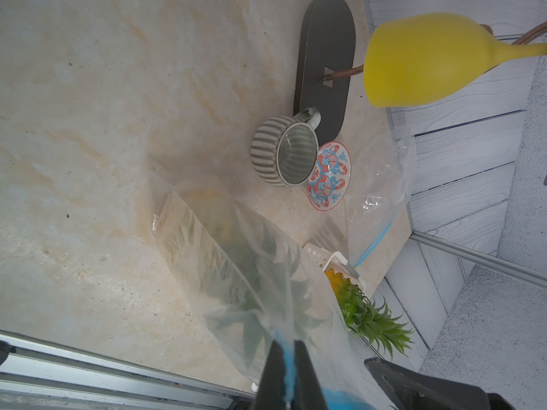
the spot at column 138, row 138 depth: 289 millimetres
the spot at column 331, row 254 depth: 451 millimetres
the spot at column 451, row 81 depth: 212 millimetres
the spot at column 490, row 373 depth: 583 millimetres
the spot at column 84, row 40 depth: 244 millimetres
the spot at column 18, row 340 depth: 264 millimetres
